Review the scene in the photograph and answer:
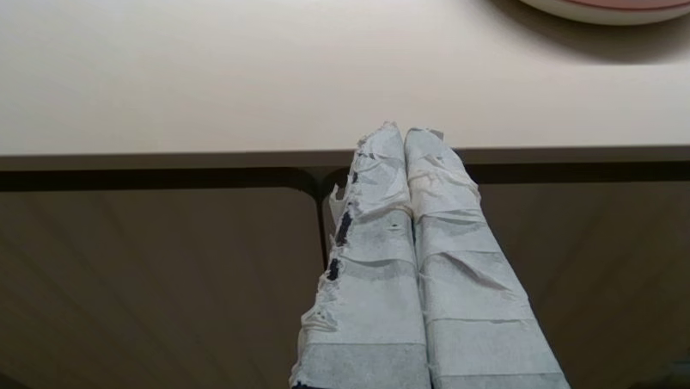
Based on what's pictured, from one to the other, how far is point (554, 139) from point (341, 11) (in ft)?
0.559

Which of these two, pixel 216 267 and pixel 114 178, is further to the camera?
pixel 216 267

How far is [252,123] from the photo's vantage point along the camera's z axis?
0.332 meters

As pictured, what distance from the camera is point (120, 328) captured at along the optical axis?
57.4cm

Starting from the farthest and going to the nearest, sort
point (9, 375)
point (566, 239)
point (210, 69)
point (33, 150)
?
point (9, 375)
point (566, 239)
point (210, 69)
point (33, 150)

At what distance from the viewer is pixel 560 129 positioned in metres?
0.322

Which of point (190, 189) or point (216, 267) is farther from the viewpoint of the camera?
point (216, 267)

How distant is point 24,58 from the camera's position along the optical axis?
0.369 m

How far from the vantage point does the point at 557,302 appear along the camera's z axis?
1.671 feet

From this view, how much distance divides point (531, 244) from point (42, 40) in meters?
0.371

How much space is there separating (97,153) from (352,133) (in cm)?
14.7

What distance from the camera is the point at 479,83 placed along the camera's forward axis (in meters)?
0.345

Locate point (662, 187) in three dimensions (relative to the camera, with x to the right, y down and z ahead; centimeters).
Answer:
(19.8, -0.5, 34.2)

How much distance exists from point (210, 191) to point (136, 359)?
0.413m

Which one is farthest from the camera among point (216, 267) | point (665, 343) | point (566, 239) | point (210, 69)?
point (665, 343)

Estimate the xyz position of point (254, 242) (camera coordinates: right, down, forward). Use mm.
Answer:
(-65, 34, 407)

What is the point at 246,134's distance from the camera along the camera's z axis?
1.070 feet

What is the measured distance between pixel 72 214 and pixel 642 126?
36.3 centimetres

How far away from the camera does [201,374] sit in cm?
72.6

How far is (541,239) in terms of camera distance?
0.401 m

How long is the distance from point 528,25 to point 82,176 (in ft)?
1.003

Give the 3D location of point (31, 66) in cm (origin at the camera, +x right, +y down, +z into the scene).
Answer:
(-20.4, -8.3, 36.5)

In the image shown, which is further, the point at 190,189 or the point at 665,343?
the point at 665,343
